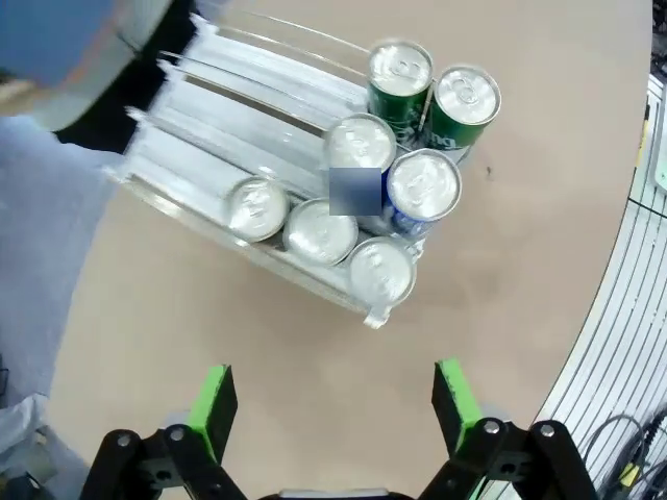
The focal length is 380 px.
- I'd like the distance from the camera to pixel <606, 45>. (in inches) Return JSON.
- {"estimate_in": 14.9}
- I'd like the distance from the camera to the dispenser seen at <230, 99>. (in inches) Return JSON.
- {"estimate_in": 16.3}
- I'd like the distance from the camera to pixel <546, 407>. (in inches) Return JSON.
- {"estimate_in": 19.4}
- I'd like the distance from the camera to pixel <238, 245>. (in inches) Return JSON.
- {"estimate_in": 16.1}
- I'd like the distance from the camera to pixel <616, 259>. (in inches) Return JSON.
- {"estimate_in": 19.5}
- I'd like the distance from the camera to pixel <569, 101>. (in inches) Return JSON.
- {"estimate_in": 15.0}
